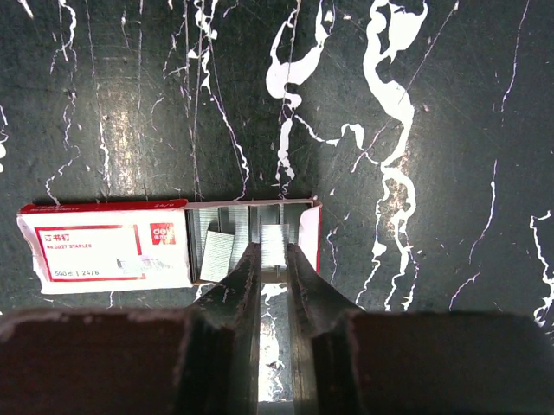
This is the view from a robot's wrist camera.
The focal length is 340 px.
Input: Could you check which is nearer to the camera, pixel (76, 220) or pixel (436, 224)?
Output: Pretty sure it's pixel (76, 220).
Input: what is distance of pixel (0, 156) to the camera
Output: Roughly 5.5 in from the viewpoint.
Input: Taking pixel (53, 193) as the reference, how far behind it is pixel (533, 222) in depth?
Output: 1.0 in.
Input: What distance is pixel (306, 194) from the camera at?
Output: About 6.1 in from the camera.
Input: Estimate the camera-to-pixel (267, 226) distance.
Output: Somewhere near 6.0 in.
